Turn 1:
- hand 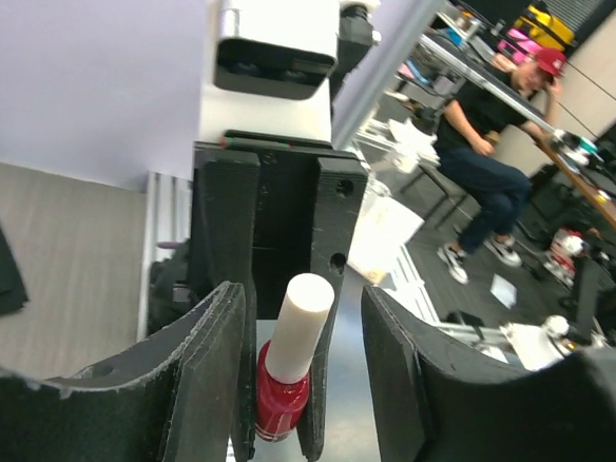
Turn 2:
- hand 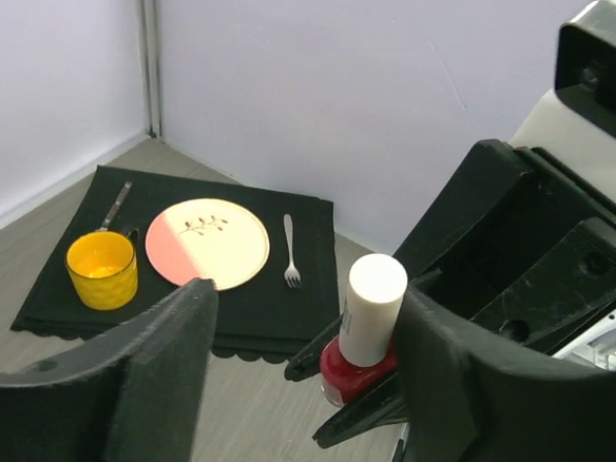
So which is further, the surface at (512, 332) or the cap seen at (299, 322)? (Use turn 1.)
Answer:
The surface at (512, 332)
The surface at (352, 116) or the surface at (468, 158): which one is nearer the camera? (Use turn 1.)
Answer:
The surface at (352, 116)
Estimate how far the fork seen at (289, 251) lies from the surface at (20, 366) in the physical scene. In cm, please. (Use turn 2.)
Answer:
42.9cm
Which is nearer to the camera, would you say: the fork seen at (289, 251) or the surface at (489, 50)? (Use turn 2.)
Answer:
The surface at (489, 50)
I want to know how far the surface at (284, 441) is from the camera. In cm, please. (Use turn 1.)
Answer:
52.8cm
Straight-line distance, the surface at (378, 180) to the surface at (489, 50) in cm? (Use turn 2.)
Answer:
28.4cm
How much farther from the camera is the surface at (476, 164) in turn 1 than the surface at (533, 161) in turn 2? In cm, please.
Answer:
204.1cm
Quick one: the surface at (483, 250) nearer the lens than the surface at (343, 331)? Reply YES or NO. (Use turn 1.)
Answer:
NO
